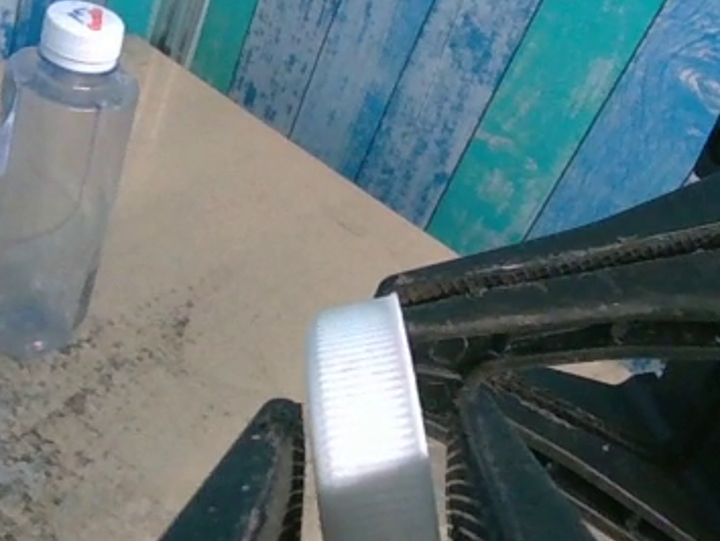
Q: If I tell the robot to shift its gripper leftward in the camera frame, will that help it reach the short bottle at (66, 94)?
A: yes
Q: Someone ordered these by distance from the lens, farthest first: the short bottle at (66, 94), then the white bottle cap at (377, 501). Is that correct or wrong?
A: correct
Q: If the short bottle at (66, 94) is ranked as less distant from the camera than the white bottle cap at (377, 501), is that ranking correct or wrong?
A: wrong
Q: Which direction, left or right, must x grow across the image so that the white bottle cap at (377, 501) gets a larger x than the short bottle at (66, 94)?
A: right
Q: Turn the image upside down: which of the short bottle at (66, 94) or the white bottle cap at (377, 501) would now appear higher?
A: the white bottle cap
